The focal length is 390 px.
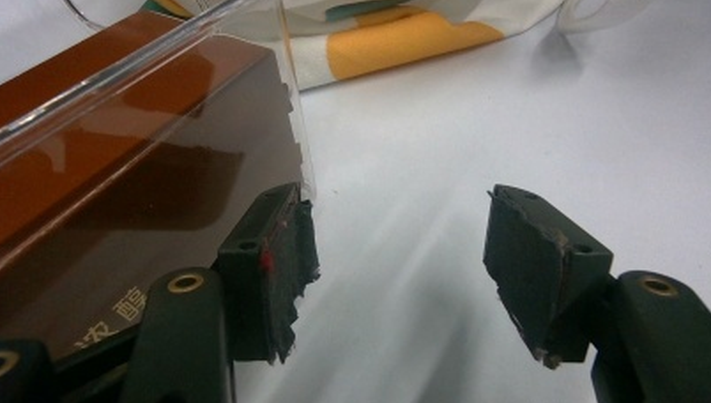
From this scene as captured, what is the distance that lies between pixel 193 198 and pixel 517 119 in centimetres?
13.5

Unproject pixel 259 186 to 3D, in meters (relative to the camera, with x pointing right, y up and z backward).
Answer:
(-0.027, 0.004, -0.110)

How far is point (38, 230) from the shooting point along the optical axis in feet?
0.214

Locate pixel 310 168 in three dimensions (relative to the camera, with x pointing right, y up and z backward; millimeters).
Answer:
(-16, 12, -141)

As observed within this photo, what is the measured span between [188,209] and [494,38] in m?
0.173

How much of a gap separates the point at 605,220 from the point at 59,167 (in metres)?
0.155

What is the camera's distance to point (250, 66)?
0.298 ft

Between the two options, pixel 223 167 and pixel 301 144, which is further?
pixel 301 144

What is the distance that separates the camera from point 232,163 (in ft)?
0.322

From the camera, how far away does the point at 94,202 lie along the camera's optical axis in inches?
2.79

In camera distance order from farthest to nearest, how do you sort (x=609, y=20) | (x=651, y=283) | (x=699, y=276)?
(x=609, y=20) → (x=699, y=276) → (x=651, y=283)

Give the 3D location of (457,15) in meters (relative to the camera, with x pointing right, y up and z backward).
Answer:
(0.049, 0.089, -0.182)

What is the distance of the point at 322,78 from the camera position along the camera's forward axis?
176 millimetres

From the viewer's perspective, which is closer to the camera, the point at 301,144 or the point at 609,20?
the point at 301,144

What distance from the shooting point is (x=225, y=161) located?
0.096 meters

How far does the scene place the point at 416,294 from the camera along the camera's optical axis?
4.67 inches

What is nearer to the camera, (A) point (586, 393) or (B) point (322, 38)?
(A) point (586, 393)

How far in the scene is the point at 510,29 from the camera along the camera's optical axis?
7.79 inches

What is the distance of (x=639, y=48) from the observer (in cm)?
19.2

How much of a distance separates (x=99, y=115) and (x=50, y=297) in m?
0.037

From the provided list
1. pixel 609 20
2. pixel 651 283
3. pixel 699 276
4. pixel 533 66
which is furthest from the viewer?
pixel 533 66

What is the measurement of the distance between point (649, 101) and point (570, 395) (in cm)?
13.9
